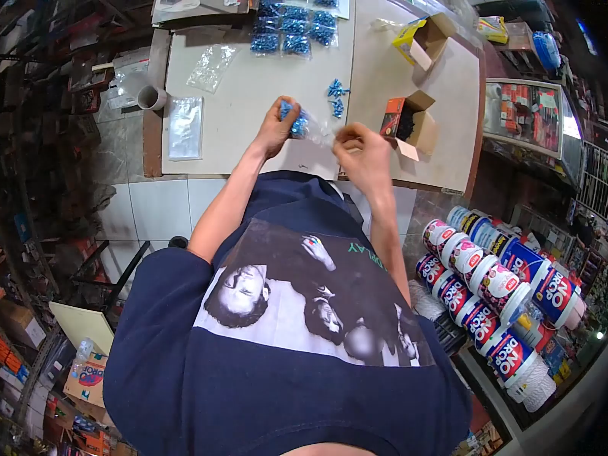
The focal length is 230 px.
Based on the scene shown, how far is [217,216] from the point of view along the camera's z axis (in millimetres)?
370

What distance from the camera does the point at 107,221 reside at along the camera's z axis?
3.755ft

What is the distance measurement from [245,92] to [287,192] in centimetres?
27.5

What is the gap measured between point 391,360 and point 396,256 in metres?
0.195

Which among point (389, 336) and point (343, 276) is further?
point (343, 276)

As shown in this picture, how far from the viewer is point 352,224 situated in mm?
371

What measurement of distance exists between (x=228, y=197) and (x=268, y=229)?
0.122 meters

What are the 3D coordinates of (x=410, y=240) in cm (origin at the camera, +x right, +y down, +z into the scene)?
(95.7, 11.4, 194.4)

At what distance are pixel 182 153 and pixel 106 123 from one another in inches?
41.59

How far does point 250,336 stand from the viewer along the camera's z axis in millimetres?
167

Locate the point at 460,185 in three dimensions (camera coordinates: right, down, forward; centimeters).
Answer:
(65.4, -17.3, 79.7)

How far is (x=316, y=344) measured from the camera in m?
0.173

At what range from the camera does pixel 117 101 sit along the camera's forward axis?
0.829 m

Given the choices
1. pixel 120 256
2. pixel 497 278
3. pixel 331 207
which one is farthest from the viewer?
pixel 120 256

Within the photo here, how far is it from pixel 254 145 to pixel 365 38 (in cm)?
47.2

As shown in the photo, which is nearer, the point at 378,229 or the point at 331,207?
the point at 378,229

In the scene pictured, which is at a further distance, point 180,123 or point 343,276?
point 180,123

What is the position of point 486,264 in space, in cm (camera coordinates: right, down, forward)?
(127.9, 24.9, 123.6)

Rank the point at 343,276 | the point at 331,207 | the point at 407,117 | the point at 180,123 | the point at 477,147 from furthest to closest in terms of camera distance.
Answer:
the point at 477,147 → the point at 407,117 → the point at 180,123 → the point at 331,207 → the point at 343,276

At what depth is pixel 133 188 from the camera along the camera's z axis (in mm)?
1142

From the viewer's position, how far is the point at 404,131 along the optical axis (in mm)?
588

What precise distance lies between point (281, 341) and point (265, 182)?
1.230 feet

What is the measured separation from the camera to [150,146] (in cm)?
46.8
